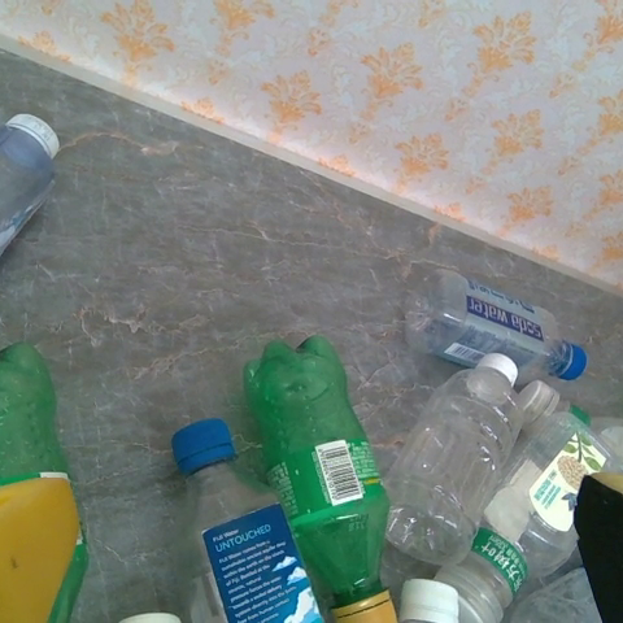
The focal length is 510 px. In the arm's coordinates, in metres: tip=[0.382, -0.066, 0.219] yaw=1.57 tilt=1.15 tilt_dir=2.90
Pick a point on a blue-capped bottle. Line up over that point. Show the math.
Blue-capped bottle: pixel (247, 552)
Going straight down, the gripper lands at: (129, 618)
Offset right in the image ~ 0.037 m
Offset up in the image ~ 0.022 m
Image right, in the arm's axes = (cos(yaw), sin(yaw)) = (cos(1.57), sin(1.57)) = (0.001, 1.000)
Image up, in the arm's axes = (-sin(yaw), cos(yaw)) = (-1.000, 0.001)
Move = offset right * image right + offset up * image up = 0.037 * (0.001, 1.000) + 0.022 * (-1.000, 0.001) = (-0.022, 0.037) m
New position = tip + move = (0.382, -0.066) + (-0.022, 0.037) = (0.360, -0.029) m
Length of the move = sqrt((-0.022)**2 + 0.037**2) = 0.043 m
Lined up before the move (within 0.02 m)? 0.043 >= 0.02, so no
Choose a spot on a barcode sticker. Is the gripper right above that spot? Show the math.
Barcode sticker: pixel (338, 471)
Going straight down, the gripper lands at: (129, 618)
Offset right in the image ~ 0.080 m
Offset up in the image ~ 0.063 m
Image right, in the arm's axes = (cos(yaw), sin(yaw)) = (cos(1.57), sin(1.57)) = (0.001, 1.000)
Image up, in the arm's axes = (-sin(yaw), cos(yaw)) = (-1.000, 0.001)
Move = offset right * image right + offset up * image up = 0.080 * (0.001, 1.000) + 0.063 * (-1.000, 0.001) = (-0.063, 0.080) m
New position = tip + move = (0.382, -0.066) + (-0.063, 0.080) = (0.319, 0.014) m
Length of the move = sqrt((-0.063)**2 + 0.080**2) = 0.102 m
Lined up (within 0.02 m)? 0.102 >= 0.02, so no
